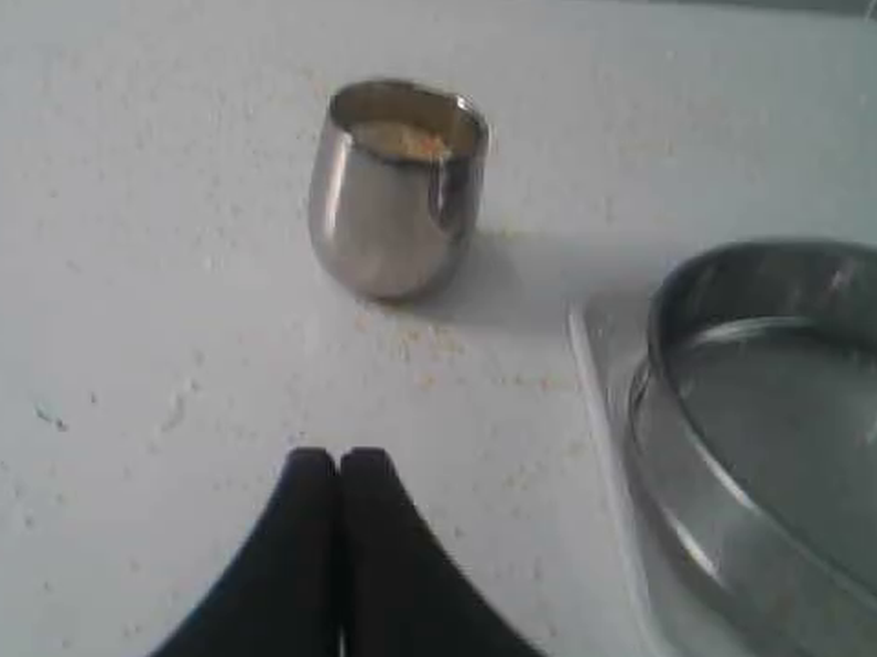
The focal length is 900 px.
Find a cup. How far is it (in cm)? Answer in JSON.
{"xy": [398, 191], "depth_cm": 35.2}
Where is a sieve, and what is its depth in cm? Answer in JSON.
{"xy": [784, 423], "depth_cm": 34.6}
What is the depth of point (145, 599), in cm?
26.7
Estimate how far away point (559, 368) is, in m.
0.371
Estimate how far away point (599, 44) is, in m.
0.635
